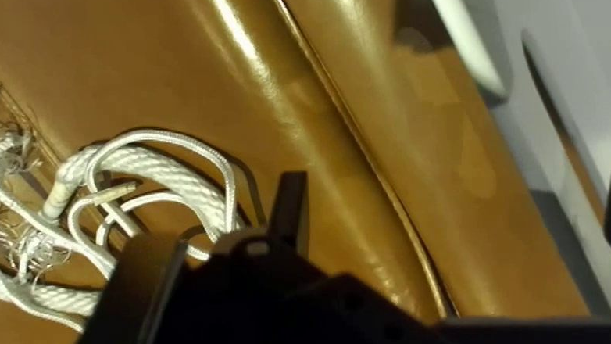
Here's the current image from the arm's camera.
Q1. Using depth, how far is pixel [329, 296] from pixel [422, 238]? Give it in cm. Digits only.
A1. 24.5

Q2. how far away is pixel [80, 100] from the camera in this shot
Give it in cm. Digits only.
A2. 38.5

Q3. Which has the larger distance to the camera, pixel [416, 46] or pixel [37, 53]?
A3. pixel [37, 53]

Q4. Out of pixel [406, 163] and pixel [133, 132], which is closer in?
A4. pixel [406, 163]

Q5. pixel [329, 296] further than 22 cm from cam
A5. no

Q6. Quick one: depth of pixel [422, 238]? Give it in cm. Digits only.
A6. 33.0

